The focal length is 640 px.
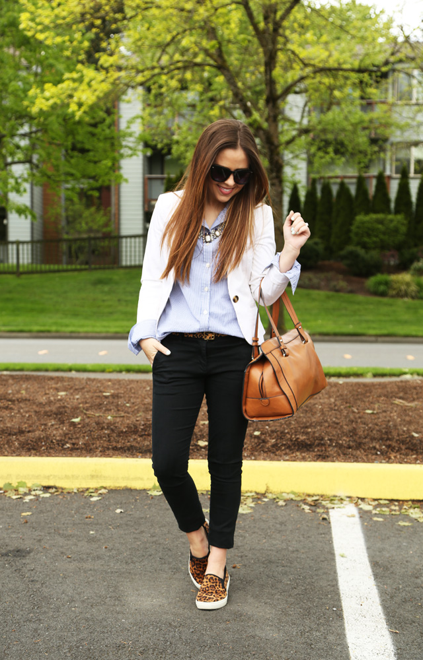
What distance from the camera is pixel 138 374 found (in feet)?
27.2

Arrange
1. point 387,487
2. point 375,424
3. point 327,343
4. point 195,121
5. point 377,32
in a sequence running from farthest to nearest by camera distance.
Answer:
point 195,121 → point 327,343 → point 377,32 → point 375,424 → point 387,487

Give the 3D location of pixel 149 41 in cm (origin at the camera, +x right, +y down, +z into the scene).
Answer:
(-105, -486, 1080)

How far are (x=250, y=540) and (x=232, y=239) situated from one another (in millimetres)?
1662

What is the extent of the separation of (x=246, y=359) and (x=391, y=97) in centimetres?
1479

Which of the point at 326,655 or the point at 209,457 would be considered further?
the point at 209,457

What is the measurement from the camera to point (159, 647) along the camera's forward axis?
2.36 meters

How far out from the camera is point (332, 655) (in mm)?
2328

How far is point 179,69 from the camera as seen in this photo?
9.84m

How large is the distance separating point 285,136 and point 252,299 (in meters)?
17.7

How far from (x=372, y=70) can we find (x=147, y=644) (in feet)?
32.0

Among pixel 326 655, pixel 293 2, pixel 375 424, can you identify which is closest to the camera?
pixel 326 655

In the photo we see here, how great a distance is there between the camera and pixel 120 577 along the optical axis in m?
2.92

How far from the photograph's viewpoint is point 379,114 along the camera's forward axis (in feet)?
50.2

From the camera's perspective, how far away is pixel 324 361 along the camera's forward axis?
10594mm

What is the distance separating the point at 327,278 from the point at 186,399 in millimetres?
21927

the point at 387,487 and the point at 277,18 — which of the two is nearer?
the point at 387,487

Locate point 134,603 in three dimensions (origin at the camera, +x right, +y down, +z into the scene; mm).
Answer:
(-323, 1148, 2686)

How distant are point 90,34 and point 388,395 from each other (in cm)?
1037

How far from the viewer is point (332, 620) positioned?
2584 mm

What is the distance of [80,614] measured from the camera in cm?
258

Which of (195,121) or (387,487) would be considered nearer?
(387,487)

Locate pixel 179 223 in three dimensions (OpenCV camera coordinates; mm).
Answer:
(-133, -444, 2664)
